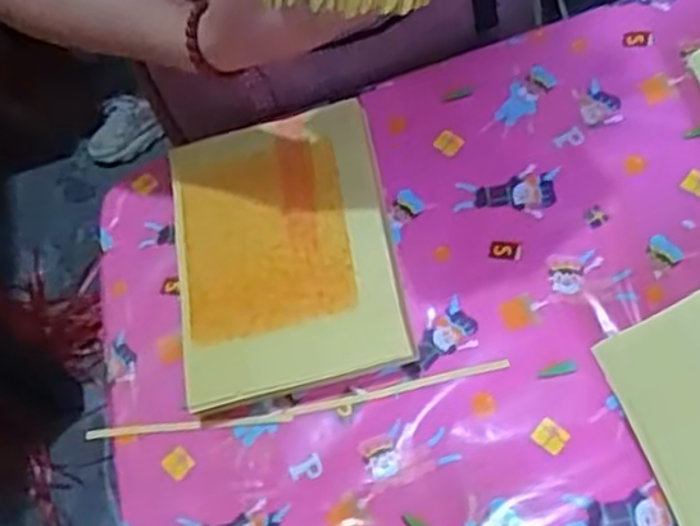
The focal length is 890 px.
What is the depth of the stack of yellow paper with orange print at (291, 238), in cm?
67.3
